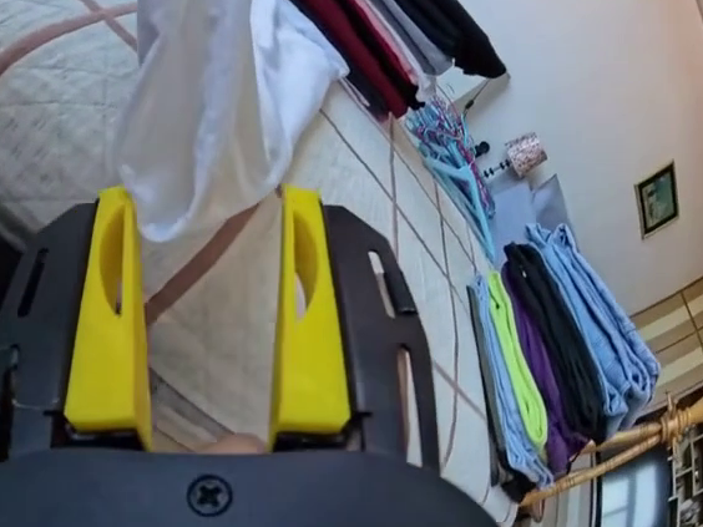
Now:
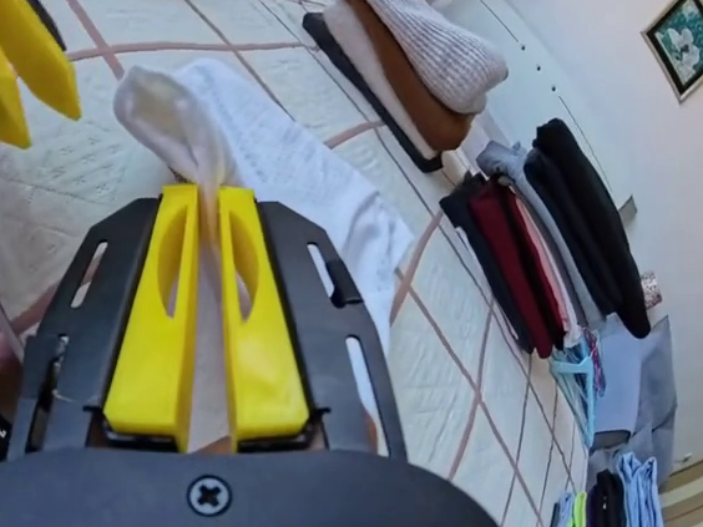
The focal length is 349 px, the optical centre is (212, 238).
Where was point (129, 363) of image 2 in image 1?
moved
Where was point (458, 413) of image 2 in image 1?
[284, 92]
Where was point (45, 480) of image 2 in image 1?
on the gripper
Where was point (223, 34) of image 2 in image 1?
out of view
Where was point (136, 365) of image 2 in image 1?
moved
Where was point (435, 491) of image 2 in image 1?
on the gripper
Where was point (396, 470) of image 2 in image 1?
on the gripper
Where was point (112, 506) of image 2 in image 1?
on the gripper
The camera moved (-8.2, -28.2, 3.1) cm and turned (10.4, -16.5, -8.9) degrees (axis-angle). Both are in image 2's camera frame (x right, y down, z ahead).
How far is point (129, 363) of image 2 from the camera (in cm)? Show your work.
Match in image 1: it moved, so can't triangulate
Depth by eye ≈ 7.0 cm
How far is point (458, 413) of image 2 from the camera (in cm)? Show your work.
Match in image 1: (284, 92)
Lens distortion: too large to triangulate
Depth by eye ≈ 32.2 cm
